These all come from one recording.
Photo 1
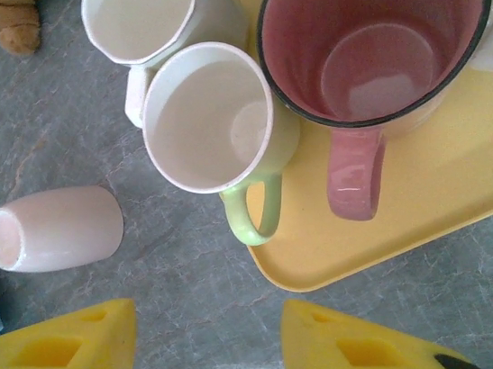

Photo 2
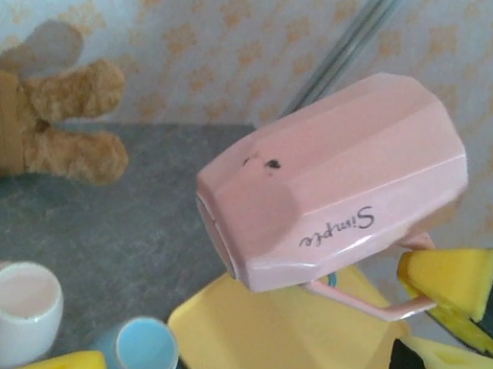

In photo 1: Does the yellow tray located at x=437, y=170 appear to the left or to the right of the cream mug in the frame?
right
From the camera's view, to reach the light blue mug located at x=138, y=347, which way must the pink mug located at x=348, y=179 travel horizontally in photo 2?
left
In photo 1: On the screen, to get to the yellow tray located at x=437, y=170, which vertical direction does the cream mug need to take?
down
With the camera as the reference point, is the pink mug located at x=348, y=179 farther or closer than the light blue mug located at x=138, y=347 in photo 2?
closer
